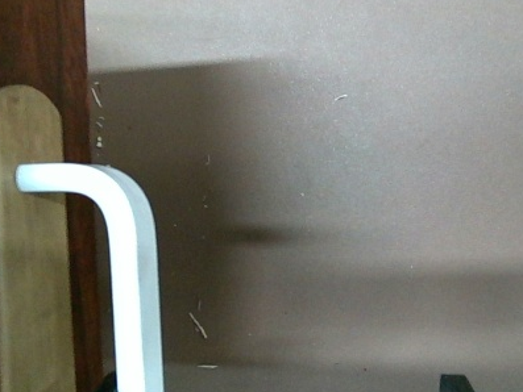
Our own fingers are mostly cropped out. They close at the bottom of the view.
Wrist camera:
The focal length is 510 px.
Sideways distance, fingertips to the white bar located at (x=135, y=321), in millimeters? left 38mm
